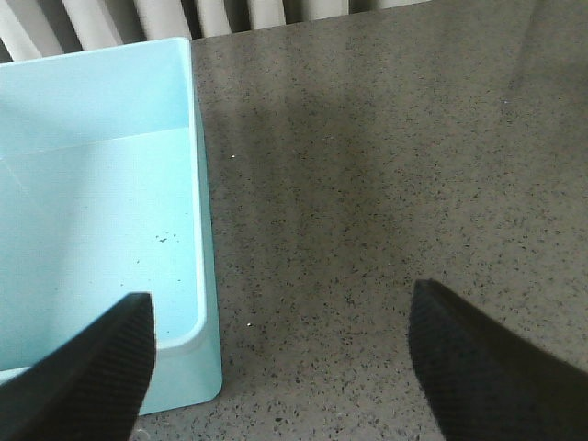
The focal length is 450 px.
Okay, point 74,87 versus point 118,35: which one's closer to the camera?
point 74,87
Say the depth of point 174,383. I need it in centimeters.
25.8 centimetres
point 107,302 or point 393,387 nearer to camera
point 393,387
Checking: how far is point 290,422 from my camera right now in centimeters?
29.0 centimetres
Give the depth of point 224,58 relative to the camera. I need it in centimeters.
60.3 centimetres
